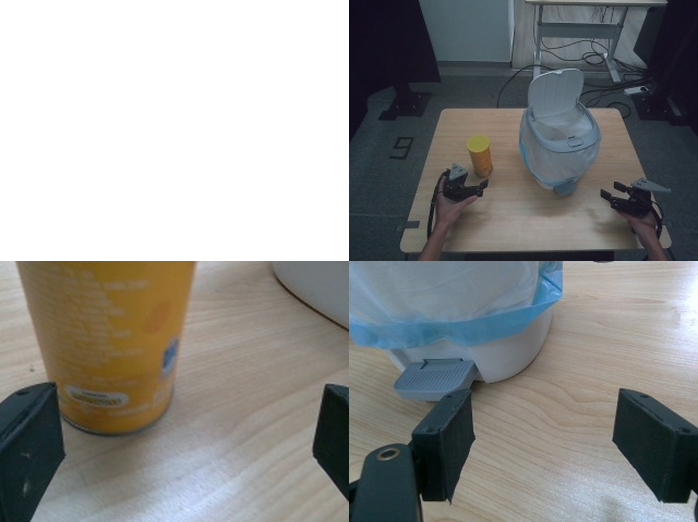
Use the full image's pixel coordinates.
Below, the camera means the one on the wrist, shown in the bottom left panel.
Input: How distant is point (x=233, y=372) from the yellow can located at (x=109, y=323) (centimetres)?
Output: It's about 11.0 centimetres.
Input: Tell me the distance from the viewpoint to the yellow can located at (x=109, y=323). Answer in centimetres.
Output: The yellow can located at (x=109, y=323) sits about 11.5 centimetres away.
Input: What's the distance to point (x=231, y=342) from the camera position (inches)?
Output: Somewhere near 8.8 inches.
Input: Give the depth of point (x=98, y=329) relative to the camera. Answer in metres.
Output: Estimated at 0.117 metres.
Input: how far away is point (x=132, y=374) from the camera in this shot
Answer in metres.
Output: Point (x=132, y=374) sits about 0.136 metres away.
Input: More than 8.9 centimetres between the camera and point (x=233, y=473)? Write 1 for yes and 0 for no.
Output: 1
